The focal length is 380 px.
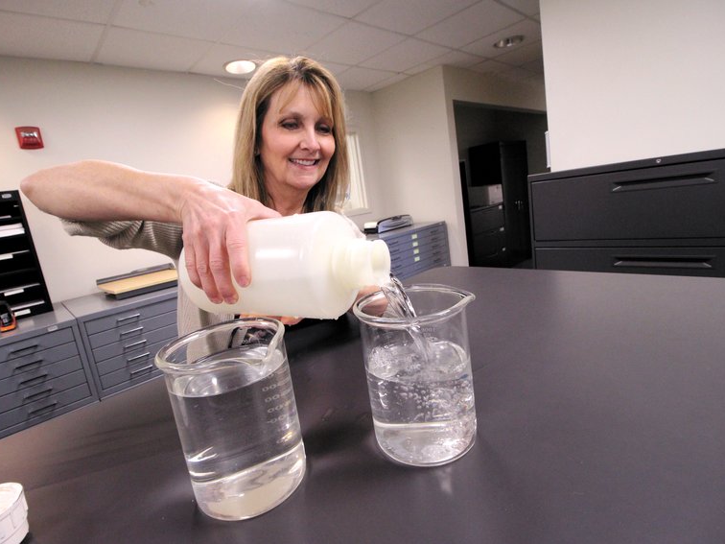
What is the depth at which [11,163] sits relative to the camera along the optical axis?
2.43 metres

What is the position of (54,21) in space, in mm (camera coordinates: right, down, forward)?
(-1712, -1388, 2089)

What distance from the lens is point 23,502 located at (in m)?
0.39

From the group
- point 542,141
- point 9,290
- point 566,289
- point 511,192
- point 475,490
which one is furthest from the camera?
point 542,141

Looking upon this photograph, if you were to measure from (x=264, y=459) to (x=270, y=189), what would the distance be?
0.99 m

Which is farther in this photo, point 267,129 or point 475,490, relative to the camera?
point 267,129

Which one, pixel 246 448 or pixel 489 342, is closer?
pixel 246 448

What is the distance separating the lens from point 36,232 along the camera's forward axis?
252 cm

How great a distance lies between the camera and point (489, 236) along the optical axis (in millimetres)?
4910

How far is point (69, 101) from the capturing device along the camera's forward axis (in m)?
2.63

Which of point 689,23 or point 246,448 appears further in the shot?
point 689,23

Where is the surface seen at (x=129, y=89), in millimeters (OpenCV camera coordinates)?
(-1779, -1392, 2893)

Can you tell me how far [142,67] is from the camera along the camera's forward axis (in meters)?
2.92

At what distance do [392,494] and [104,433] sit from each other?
1.49 feet

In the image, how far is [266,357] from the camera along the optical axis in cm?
40

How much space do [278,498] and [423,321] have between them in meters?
0.23

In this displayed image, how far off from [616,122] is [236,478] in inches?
94.1

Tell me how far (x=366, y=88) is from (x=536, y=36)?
1.78 metres

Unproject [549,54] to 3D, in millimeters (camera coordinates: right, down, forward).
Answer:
(1046, -1223, 2188)

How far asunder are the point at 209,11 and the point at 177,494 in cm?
267

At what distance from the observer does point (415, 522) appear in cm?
35

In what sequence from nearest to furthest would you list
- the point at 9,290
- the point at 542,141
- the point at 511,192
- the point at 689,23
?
the point at 689,23
the point at 9,290
the point at 511,192
the point at 542,141

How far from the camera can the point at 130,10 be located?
211 cm
